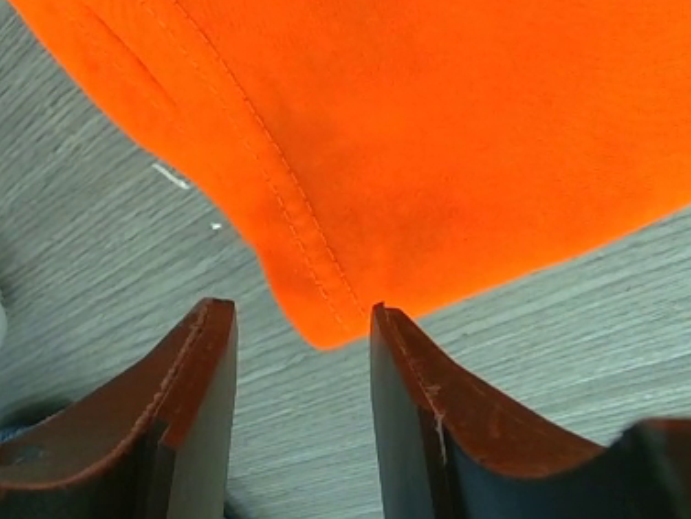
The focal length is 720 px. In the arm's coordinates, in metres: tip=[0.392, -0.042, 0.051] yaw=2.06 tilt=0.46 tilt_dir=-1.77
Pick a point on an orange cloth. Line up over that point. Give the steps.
Orange cloth: at (451, 33)
Going straight down, the gripper lands at: (341, 248)
Gap right in the image ≈ 0.019 m
Gap up in the image ≈ 0.053 m
Image right, in the arm's axes = (cos(yaw), sin(yaw)) = (cos(2.06), sin(2.06)) = (-0.470, 0.883)
Image up, in the arm's axes = (-sin(yaw), cos(yaw)) = (-0.883, -0.470)
Move = gap right × image right + gap up × image up = 0.019 × (-0.470, 0.883) + 0.053 × (-0.883, -0.470) = (-0.056, -0.008) m
Target = tip + move = (0.392, -0.042) + (-0.056, -0.008) = (0.336, -0.050) m
Length of the move = √((-0.056)² + (-0.008)²) = 0.057 m
Lined up already (within 0.02 m)? 0.057 ≥ 0.02, so no
